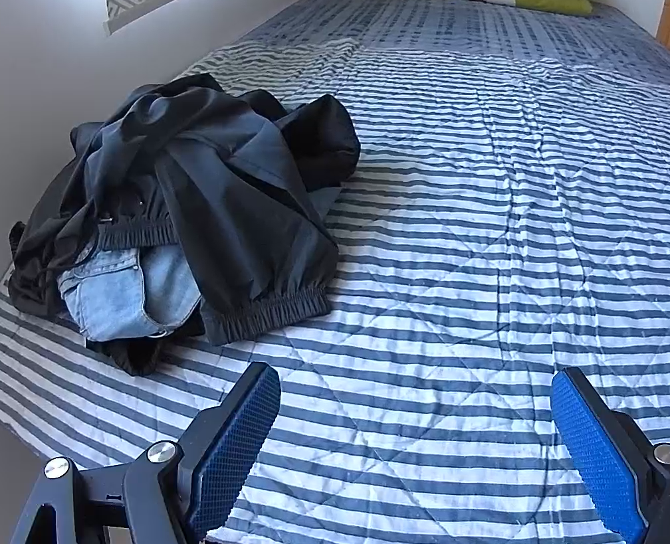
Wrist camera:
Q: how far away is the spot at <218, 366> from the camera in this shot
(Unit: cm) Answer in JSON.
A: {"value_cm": 34.7}
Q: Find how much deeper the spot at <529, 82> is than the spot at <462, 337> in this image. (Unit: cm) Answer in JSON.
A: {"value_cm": 31.0}
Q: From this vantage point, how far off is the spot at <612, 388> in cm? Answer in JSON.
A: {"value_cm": 27.3}
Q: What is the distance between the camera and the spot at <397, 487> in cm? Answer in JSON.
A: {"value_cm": 26.2}
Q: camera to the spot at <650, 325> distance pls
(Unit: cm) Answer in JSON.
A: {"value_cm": 30.1}
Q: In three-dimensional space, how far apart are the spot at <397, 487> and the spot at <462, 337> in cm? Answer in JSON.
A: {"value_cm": 13.8}
